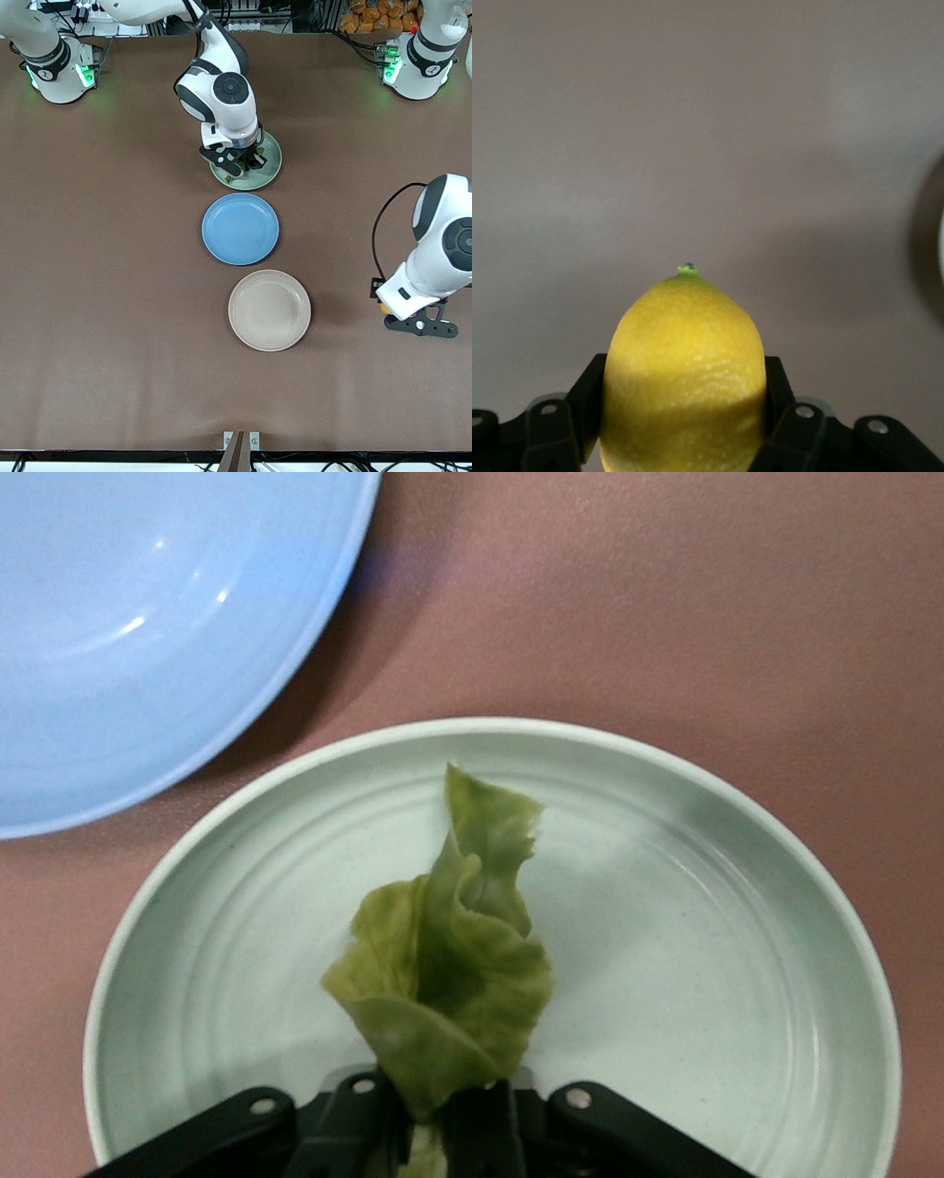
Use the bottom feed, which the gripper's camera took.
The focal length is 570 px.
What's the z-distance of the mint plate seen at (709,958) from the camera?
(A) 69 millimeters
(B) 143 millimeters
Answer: B
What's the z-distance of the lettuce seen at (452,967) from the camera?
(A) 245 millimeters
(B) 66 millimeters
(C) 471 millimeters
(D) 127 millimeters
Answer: D
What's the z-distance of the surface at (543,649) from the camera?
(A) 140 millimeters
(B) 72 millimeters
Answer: A
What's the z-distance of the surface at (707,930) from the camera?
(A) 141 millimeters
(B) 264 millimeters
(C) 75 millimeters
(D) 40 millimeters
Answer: A
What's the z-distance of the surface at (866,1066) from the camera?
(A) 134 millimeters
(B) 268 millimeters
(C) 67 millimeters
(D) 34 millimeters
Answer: A
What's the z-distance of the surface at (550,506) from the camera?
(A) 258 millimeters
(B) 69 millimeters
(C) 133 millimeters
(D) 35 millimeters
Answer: C
